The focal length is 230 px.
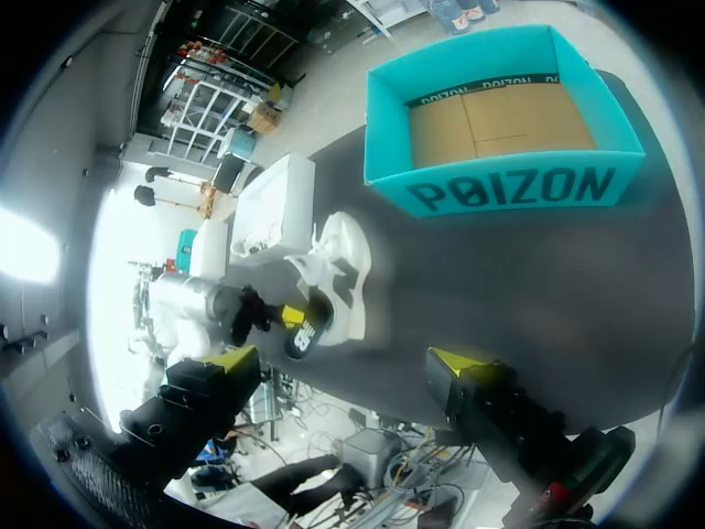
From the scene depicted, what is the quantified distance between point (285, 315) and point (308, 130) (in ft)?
7.70

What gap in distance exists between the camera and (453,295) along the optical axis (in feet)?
1.19

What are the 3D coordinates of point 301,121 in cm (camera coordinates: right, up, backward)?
(-51.8, 168.7, -232.0)

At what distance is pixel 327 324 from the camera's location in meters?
0.43

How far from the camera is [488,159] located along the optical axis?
20.0cm

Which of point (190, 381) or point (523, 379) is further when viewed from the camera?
point (523, 379)

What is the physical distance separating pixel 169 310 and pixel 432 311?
0.58m

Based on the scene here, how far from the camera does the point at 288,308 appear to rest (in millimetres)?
417

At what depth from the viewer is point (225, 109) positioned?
114.35 inches

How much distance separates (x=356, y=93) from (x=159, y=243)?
3965 millimetres

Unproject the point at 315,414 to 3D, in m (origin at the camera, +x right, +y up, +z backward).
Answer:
(-0.243, -1.210, -1.603)

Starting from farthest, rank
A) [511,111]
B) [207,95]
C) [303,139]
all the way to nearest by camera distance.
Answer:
1. [207,95]
2. [303,139]
3. [511,111]

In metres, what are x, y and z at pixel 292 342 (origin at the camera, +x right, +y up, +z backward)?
(-0.097, -0.139, -0.402)

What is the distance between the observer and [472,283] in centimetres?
34.2

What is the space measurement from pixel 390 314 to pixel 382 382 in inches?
5.70

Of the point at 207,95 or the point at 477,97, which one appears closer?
the point at 477,97

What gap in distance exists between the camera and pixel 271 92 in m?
2.59

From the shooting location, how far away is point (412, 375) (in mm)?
389

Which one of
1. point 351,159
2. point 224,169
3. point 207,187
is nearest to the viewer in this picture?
point 351,159

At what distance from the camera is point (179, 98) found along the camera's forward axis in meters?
2.40

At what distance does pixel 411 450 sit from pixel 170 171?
5.30 m

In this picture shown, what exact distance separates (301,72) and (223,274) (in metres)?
3.48

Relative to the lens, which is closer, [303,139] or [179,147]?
[303,139]
